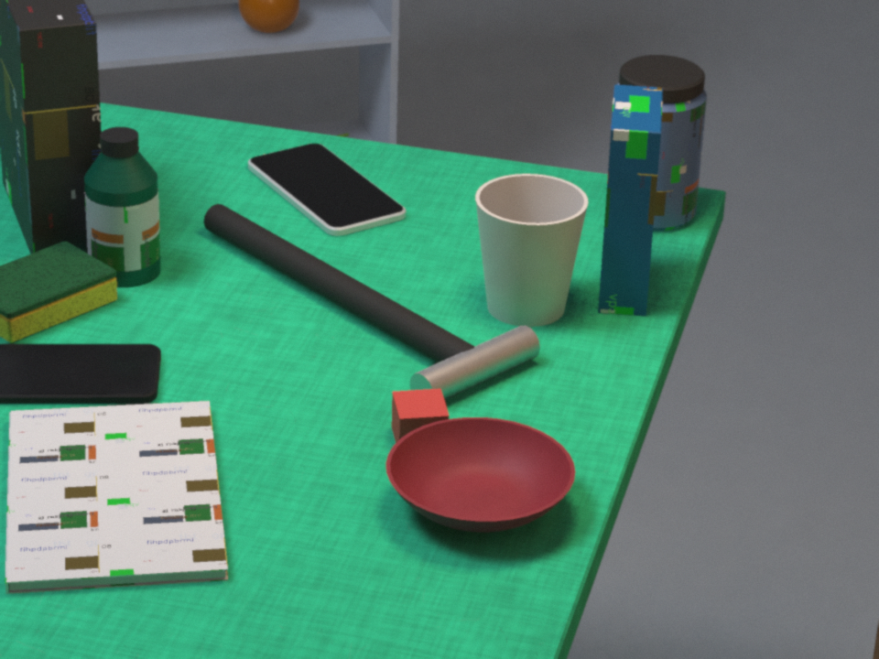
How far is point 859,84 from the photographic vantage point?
412.4cm

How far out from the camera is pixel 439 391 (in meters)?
1.711

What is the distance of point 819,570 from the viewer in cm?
286.1

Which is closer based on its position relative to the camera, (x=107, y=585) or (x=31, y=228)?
(x=107, y=585)

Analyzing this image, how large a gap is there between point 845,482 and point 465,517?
5.064ft

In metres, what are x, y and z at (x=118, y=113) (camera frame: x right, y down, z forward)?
(-0.296, -0.199, 2.177)

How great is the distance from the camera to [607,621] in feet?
9.054

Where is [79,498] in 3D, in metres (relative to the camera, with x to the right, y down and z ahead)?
(-0.246, 0.115, 1.616)

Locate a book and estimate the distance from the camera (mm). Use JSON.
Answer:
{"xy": [113, 498], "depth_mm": 1618}

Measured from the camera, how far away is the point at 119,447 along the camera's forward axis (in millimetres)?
1673

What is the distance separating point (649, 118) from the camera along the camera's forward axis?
71.55 inches

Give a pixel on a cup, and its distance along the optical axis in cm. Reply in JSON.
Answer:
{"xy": [529, 245], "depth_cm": 180.9}

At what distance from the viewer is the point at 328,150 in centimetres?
210.4

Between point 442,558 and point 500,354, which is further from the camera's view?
point 500,354

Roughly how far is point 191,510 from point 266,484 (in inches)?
2.68

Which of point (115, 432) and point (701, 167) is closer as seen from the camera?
point (115, 432)

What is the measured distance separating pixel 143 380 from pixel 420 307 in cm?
24.5

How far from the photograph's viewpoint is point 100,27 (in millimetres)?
3216

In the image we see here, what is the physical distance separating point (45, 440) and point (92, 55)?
340 millimetres
